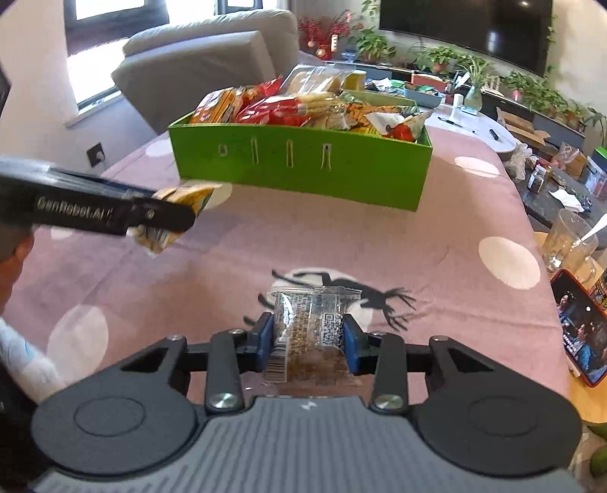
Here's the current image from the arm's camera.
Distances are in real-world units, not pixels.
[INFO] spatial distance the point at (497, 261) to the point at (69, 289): 15.0 inches
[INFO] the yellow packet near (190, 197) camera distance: 6.7 inches
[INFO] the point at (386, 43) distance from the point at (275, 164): 92.4 inches
